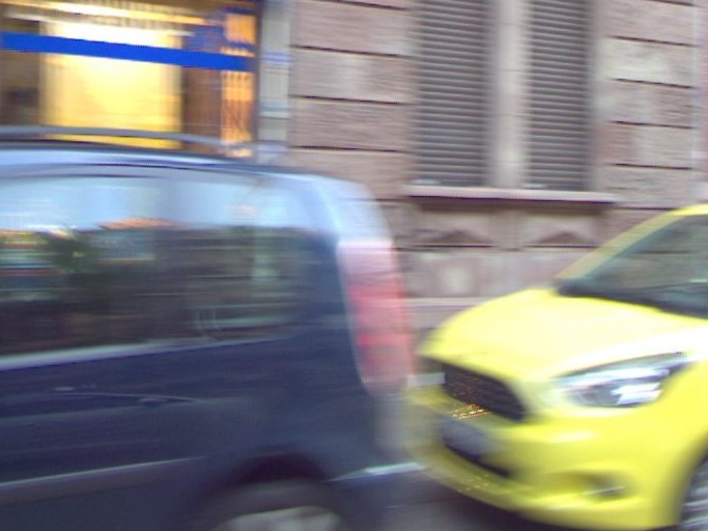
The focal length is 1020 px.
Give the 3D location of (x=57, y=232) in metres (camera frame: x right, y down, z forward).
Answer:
(-1.25, -0.13, 4.26)

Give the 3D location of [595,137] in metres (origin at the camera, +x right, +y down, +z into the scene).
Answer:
(2.06, -1.05, 8.76)

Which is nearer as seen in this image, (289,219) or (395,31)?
(289,219)

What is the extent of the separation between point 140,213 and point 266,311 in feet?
1.62

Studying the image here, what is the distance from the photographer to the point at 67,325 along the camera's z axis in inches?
165

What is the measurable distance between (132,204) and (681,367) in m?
2.32

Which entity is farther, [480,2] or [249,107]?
[480,2]

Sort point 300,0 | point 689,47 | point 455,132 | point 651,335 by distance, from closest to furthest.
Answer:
point 651,335 < point 300,0 < point 455,132 < point 689,47

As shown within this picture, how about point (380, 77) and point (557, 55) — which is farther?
point (557, 55)

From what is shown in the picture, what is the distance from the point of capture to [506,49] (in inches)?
325

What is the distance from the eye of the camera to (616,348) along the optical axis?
13.8 feet

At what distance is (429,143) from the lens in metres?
8.19

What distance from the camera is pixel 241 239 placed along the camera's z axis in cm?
445

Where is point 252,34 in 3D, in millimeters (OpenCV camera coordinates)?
(-743, -1619, 7328)

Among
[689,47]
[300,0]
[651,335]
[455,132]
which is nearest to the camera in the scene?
[651,335]

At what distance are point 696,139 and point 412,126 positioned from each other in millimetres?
2998

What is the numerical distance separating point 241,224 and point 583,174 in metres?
4.97

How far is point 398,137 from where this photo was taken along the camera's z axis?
7728 mm

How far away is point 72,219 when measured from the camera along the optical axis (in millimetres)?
4218

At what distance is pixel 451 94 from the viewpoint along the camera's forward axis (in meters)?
8.23

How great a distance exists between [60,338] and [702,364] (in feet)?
8.64

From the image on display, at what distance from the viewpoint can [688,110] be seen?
9244mm

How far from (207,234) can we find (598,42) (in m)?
5.37
